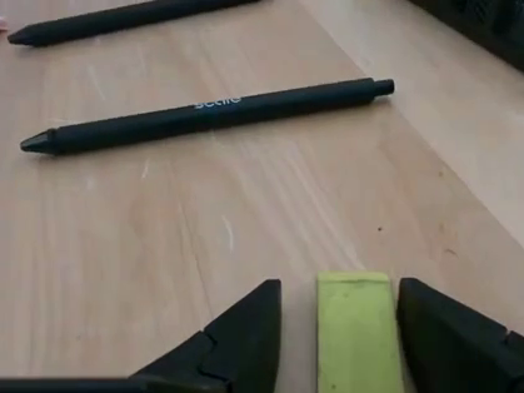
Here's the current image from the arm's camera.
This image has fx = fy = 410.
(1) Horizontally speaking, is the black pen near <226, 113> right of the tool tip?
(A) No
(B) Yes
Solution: A
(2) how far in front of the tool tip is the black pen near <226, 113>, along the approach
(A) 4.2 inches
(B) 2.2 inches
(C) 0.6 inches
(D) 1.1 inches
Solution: B
